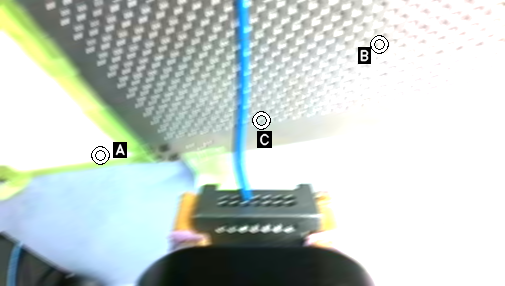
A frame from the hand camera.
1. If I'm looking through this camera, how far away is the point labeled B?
388 mm.
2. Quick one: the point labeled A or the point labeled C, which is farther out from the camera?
The point labeled A.
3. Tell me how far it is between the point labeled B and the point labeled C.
183 mm.
